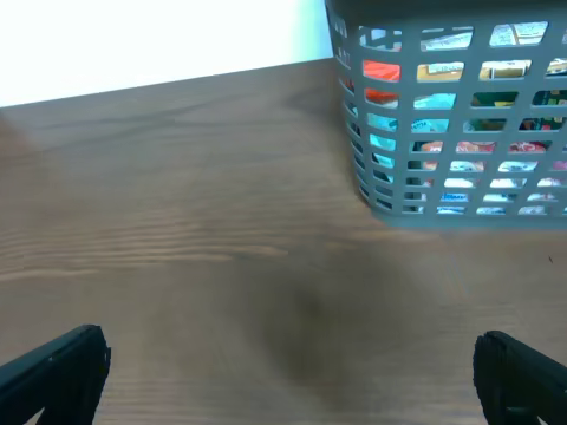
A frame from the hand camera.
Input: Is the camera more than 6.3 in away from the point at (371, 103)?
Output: yep
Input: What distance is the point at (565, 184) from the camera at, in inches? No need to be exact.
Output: 12 in
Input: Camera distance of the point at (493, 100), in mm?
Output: 243 mm
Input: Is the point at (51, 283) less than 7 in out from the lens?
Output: nope
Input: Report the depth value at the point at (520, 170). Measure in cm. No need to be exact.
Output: 29 cm
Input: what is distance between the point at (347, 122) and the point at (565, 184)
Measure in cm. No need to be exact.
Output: 18 cm
